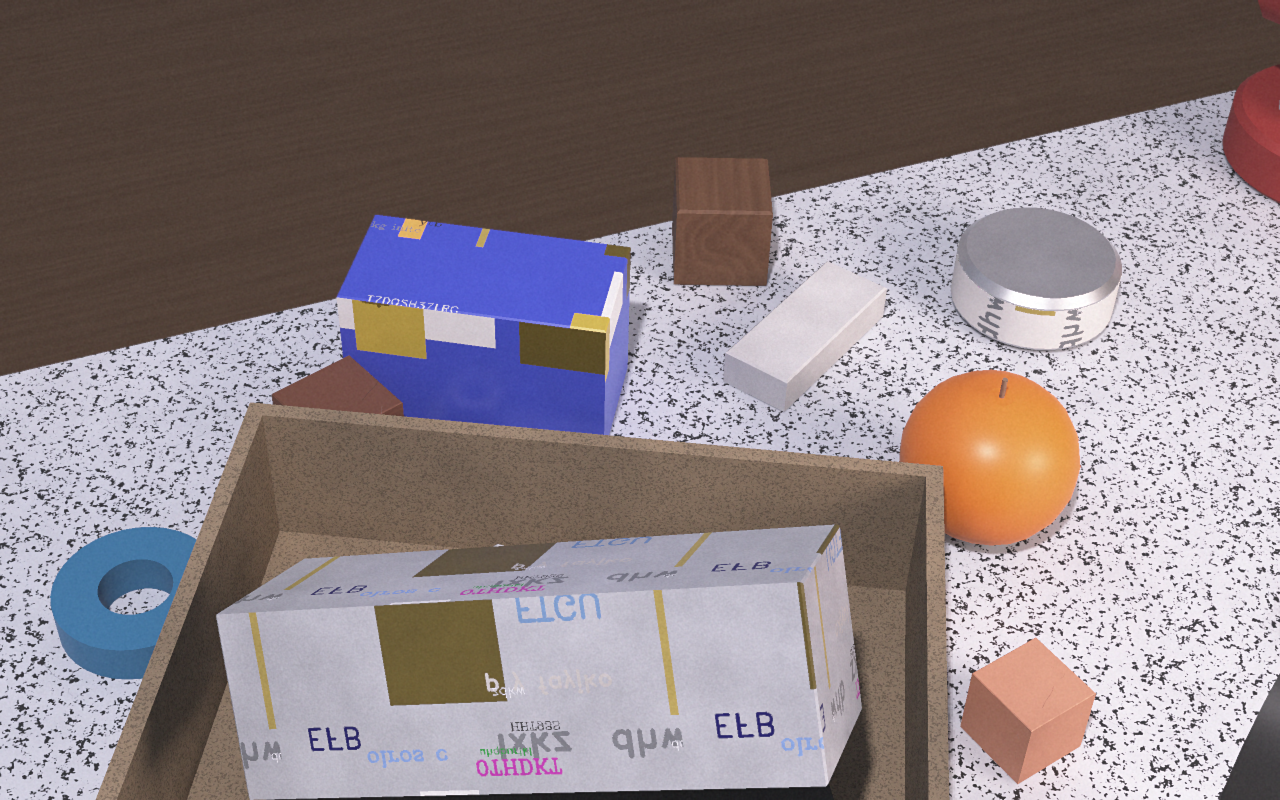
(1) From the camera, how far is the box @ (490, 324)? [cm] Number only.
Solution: 86.0
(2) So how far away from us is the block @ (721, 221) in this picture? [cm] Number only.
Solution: 97.2
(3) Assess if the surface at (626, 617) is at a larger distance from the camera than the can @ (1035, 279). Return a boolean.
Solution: False
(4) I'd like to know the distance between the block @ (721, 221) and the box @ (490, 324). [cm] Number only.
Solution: 16.8
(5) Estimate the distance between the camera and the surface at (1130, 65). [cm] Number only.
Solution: 262.6
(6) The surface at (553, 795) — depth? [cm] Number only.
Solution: 74.5
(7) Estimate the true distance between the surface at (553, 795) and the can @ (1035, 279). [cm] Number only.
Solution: 38.5
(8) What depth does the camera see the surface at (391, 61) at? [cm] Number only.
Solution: 258.6
